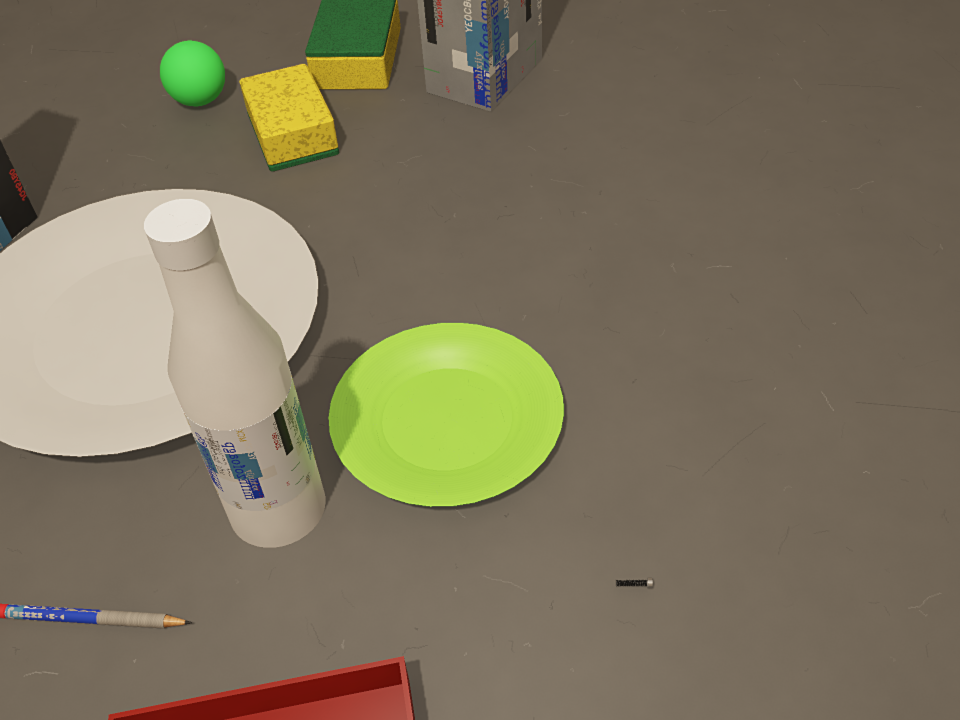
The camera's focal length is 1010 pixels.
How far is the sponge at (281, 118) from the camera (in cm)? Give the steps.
True span ≈ 6.4 cm
Edges: (252, 126), (326, 107)
Span in the image = √((326 - 252)² + (126 - 107)²) = 76 px
Distance from the camera = focal length × true span / span in the image = 1010 × 6.4 / 76 = 85.1 cm
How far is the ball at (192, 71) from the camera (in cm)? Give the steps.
True span ≈ 5.5 cm
Edges: (192, 41), (192, 105)
Span in the image = 105 - 41 = 64 px
Distance from the camera = focal length × true span / span in the image = 1010 × 5.5 / 64 = 86.8 cm
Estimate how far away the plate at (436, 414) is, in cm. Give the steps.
True span ≈ 15.2 cm
Edges: (329, 414), (563, 414)
Span in the image = 563 - 329 = 234 px
Distance from the camera = focal length × true span / span in the image = 1010 × 15.2 / 234 = 65.6 cm
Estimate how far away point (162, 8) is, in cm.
104.7
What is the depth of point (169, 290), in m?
0.475
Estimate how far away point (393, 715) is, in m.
0.533
